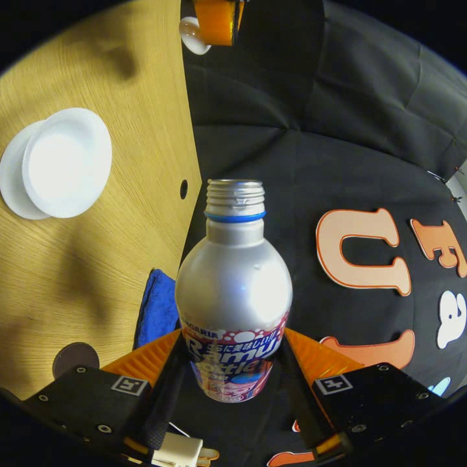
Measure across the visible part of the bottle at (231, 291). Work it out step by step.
Real span: about 5.6 cm
Opposite edges: (175, 291), (292, 291)
Apparent span = 292 - 175 = 117 px
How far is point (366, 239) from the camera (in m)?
0.51
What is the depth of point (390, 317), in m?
0.40
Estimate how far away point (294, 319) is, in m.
0.44
